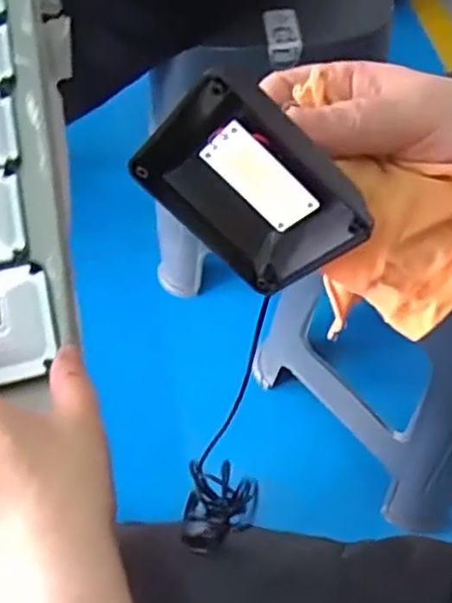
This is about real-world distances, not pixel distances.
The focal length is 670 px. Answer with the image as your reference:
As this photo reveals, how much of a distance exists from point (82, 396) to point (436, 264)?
163 millimetres

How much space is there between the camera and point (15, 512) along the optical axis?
0.246 metres

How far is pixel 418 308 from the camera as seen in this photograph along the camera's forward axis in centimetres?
27.6

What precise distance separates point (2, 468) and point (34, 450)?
0.014 meters

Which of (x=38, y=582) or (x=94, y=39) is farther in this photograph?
(x=94, y=39)

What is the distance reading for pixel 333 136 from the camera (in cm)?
26.5

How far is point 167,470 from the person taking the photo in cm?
101.3

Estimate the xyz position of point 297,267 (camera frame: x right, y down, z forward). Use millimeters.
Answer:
(28, -13, 267)

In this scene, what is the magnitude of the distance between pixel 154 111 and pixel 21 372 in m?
0.642

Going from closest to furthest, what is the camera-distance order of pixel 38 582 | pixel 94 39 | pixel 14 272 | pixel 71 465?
pixel 38 582 < pixel 71 465 < pixel 14 272 < pixel 94 39

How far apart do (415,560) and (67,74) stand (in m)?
0.437

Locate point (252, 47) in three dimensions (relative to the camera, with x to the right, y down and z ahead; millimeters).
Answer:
(32, -314, 849)

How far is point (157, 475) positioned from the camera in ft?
3.309

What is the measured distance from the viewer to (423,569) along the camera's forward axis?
1.404ft

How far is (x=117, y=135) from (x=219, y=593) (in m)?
0.647

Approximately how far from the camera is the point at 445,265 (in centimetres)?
27.9

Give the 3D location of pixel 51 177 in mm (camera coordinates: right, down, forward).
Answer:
(-107, -75, 415)

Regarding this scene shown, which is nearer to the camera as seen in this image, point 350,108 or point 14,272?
point 350,108

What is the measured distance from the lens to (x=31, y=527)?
242 mm

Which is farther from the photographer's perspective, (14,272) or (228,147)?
(14,272)

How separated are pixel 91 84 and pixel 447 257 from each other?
2.324ft

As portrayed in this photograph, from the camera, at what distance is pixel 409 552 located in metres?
0.453

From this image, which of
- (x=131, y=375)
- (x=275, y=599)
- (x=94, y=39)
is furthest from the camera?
(x=131, y=375)
